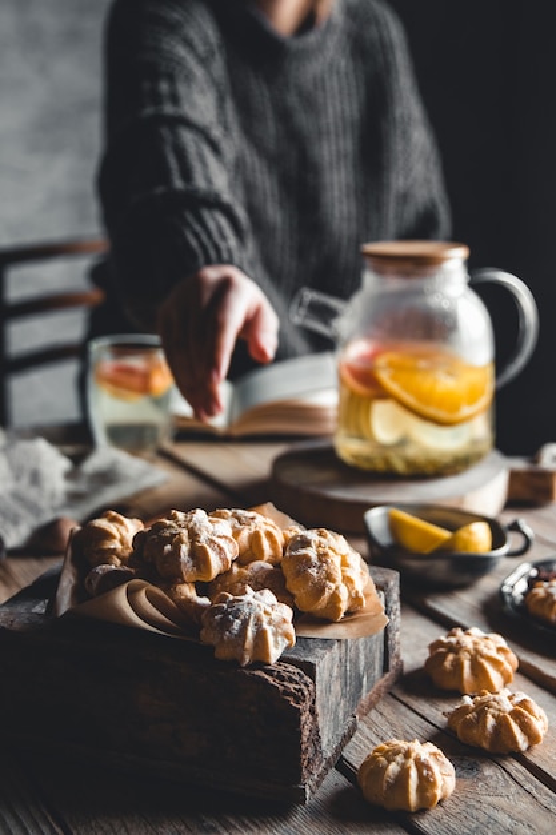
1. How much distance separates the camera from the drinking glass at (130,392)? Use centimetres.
140
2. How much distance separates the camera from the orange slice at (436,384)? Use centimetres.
124
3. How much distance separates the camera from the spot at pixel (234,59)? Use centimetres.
164
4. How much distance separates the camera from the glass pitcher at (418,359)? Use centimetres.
126
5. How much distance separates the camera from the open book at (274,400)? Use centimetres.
145
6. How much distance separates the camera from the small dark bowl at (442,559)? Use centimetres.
110
